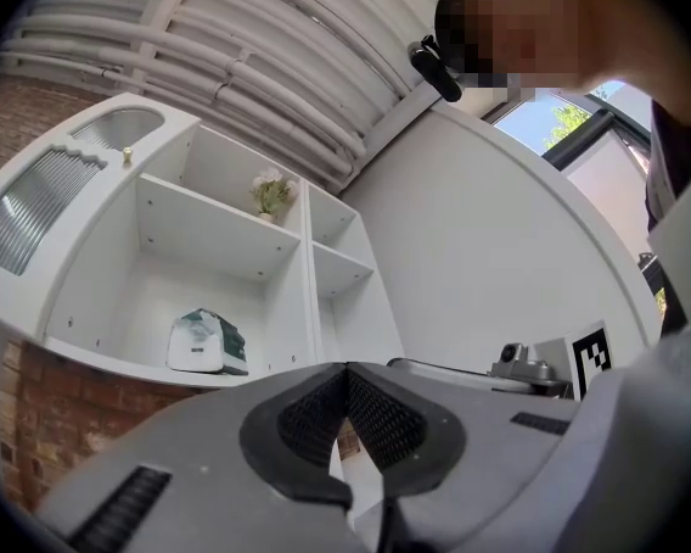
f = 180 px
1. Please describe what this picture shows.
The picture shows a wide-angle view past a gripper's dark jaws toward an open white wall cabinet holding a white and green package and a small flowering plant, with a brick wall, overhead pipes, a window and a partly visible person whose face is blurred.
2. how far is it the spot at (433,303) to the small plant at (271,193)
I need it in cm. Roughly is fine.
Roughly 78cm.
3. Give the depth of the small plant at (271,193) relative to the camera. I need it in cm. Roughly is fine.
Roughly 51cm.
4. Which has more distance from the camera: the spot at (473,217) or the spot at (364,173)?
The spot at (364,173).
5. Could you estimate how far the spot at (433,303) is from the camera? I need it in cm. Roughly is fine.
Roughly 78cm.
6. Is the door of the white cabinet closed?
No, the cabinet door is standing open.
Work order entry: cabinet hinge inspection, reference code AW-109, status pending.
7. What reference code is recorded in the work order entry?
The recorded reference code is AW-109.
